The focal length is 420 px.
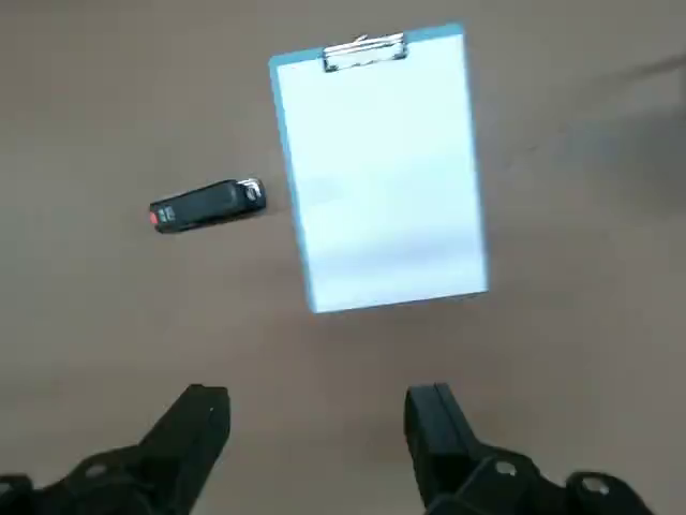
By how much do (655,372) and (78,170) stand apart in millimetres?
762

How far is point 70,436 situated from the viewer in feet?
1.891

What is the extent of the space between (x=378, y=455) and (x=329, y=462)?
68 millimetres

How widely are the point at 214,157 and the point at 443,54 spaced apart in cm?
28.9

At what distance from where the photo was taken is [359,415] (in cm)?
54.6

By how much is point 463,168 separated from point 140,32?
1.338 feet

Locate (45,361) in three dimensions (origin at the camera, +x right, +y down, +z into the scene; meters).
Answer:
(-0.409, 0.135, 0.558)

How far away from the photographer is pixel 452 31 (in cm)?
45.6

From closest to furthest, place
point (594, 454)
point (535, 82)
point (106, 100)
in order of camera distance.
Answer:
point (535, 82)
point (106, 100)
point (594, 454)

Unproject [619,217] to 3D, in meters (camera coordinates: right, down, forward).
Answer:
(0.321, -0.053, 0.484)

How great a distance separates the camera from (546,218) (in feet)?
1.602

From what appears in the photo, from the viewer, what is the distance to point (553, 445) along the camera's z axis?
538mm

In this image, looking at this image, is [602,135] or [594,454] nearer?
[602,135]

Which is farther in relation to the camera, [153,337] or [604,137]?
[153,337]

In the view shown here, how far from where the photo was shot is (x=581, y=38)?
453mm

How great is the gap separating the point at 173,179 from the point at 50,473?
463 mm

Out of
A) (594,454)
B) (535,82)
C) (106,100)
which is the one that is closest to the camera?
(535,82)

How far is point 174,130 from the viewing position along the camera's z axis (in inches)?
19.51

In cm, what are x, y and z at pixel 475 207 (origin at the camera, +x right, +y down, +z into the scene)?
(15.2, -6.4, 48.8)

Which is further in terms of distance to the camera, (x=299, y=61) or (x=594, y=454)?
(x=594, y=454)

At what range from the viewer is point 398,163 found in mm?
485

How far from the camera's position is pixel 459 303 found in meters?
0.512

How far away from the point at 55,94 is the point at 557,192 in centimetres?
61.1
